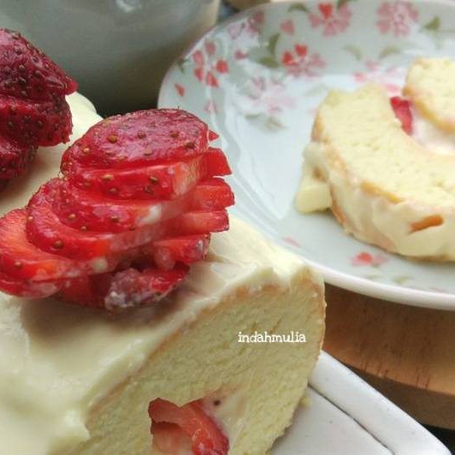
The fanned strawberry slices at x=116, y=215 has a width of 3 cm.
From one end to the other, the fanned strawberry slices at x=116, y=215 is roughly 5 cm.
